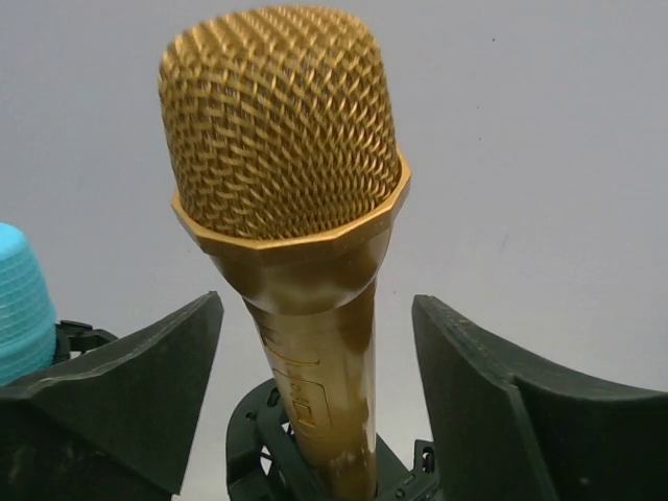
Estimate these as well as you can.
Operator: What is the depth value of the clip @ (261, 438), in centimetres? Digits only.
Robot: 17.7
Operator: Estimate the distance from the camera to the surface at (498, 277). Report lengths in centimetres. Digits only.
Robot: 35.7
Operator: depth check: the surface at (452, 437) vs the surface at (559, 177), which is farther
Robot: surface at (559, 177)
